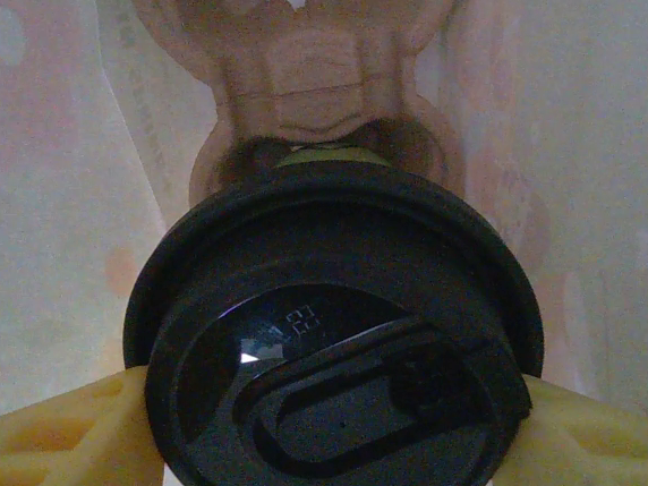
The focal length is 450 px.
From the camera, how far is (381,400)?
2.89 inches

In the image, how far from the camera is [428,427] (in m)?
0.07

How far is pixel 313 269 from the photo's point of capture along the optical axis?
6.7 cm

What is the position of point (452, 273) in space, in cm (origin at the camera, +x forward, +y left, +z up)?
(7.5, -2.2, -0.5)

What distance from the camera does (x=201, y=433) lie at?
0.253ft

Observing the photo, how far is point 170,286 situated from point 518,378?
0.208ft

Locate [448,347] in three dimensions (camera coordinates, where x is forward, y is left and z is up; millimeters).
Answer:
(70, -19, -16)

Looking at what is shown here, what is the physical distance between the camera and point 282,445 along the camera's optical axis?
0.254ft

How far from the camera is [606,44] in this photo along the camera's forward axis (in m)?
0.15

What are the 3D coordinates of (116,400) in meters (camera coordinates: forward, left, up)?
(0.077, 0.036, -0.027)

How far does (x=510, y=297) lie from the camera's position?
8.6 cm

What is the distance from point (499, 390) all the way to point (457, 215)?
0.098 feet

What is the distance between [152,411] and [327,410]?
1.30 inches

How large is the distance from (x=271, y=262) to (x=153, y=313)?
0.111 ft

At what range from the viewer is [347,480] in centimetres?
7.9

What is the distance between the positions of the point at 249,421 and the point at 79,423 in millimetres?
27

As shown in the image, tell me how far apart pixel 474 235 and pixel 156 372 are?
0.06 metres

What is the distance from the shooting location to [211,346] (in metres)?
0.07
